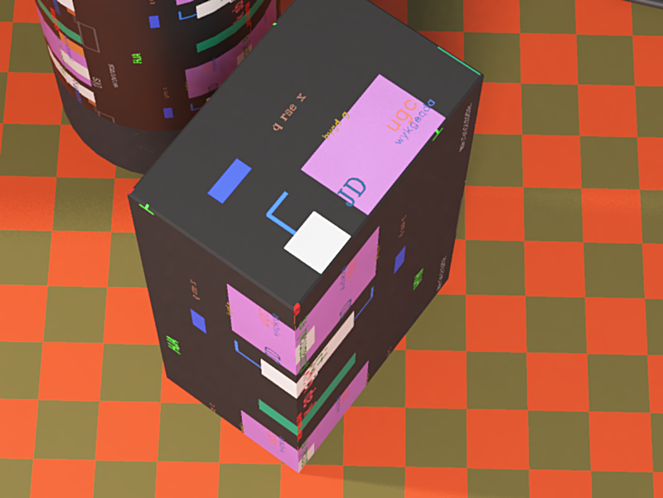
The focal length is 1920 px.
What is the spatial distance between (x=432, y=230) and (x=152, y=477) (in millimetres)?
142

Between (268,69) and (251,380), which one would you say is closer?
(268,69)

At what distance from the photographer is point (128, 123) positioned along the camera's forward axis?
0.701m

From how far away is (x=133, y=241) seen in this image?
73.0cm

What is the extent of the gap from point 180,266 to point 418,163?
3.11 inches

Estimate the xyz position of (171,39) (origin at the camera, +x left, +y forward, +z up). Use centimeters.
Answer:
(5.3, 64.2, 7.0)

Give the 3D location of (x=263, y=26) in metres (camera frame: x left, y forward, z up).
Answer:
(0.024, 0.678, 0.078)

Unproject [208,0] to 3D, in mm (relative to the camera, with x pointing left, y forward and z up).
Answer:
(40, 628, 81)

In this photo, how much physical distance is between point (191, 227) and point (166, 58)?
0.117 m

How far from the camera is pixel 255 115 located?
56.7 cm

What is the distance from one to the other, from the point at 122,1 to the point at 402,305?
0.148 meters

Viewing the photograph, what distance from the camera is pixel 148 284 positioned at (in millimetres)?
620

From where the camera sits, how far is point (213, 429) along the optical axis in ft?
2.301

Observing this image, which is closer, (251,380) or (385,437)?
(251,380)

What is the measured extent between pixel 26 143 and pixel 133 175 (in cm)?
4.4

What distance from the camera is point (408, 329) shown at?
714mm

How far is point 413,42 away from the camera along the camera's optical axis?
0.577 meters

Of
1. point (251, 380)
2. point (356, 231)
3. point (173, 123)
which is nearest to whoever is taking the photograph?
point (356, 231)

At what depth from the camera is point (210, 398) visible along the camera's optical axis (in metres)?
0.690

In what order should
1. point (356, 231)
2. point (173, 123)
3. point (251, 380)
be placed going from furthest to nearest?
point (173, 123) > point (251, 380) > point (356, 231)

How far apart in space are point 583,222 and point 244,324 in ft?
0.641

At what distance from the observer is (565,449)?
70.0 cm
